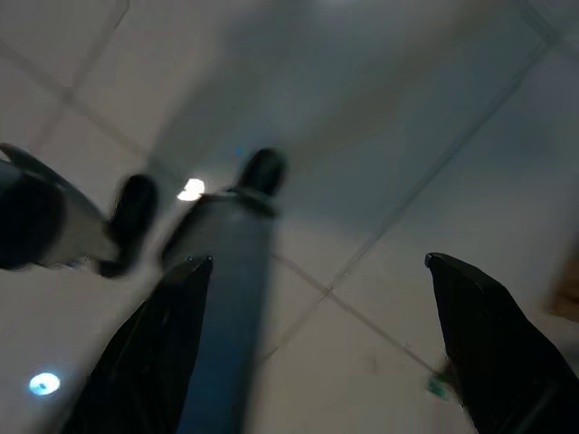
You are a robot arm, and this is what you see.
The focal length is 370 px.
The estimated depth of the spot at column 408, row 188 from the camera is 587mm.
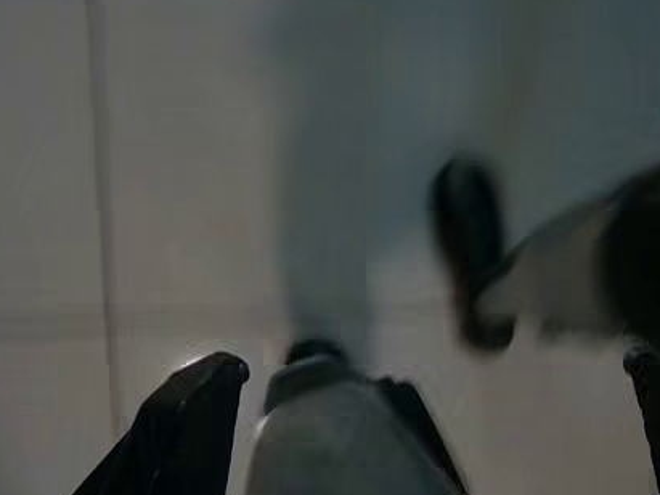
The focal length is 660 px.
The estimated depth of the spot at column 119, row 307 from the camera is 559mm.
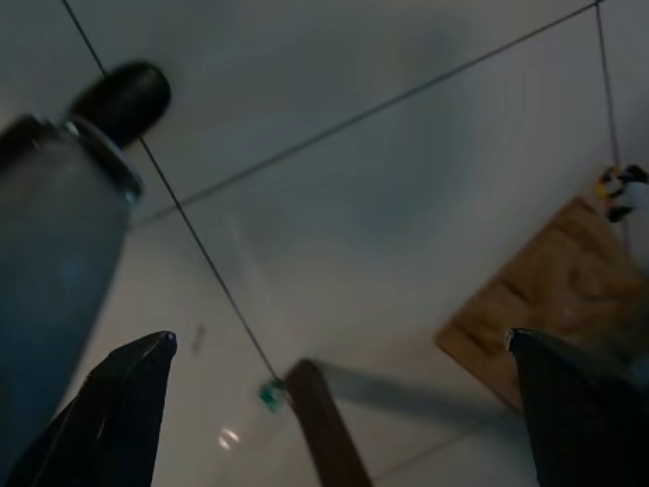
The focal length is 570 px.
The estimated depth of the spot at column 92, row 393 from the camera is 83mm.
